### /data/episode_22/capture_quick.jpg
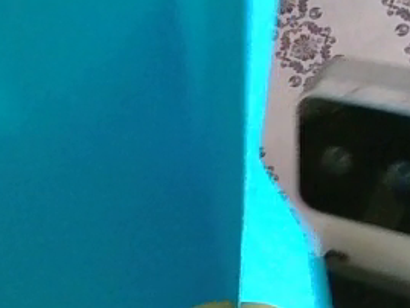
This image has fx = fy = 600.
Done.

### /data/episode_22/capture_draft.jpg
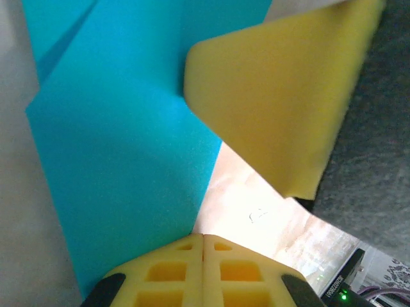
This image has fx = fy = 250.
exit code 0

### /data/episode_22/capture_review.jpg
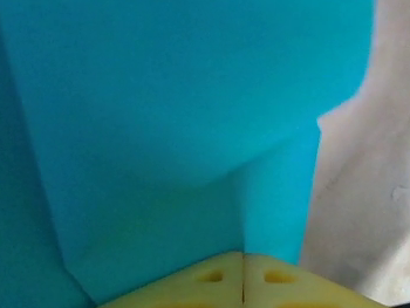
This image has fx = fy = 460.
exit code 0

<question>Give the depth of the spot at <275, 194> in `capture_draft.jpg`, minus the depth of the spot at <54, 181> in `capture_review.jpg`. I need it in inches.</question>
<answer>2.5 inches</answer>
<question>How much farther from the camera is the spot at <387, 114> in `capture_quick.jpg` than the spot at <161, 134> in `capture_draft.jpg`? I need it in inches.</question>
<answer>3.4 inches</answer>
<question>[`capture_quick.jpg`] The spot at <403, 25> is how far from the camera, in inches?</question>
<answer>Approximately 25.0 inches</answer>
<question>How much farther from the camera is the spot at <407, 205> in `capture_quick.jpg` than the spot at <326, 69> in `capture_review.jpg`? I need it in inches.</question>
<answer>2.8 inches</answer>
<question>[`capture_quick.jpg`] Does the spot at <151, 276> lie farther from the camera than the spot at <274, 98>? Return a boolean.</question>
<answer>False</answer>
